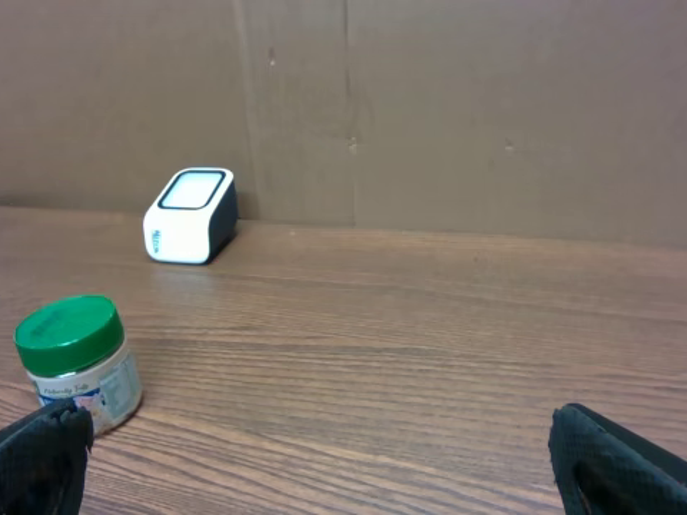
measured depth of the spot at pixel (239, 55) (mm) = 597
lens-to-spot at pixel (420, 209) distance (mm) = 622
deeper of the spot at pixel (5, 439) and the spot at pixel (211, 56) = spot at pixel (211, 56)
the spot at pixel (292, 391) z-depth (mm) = 365
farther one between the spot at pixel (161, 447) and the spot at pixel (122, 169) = spot at pixel (122, 169)
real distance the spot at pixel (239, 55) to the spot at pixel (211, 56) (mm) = 43
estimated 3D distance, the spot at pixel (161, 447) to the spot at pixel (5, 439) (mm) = 283
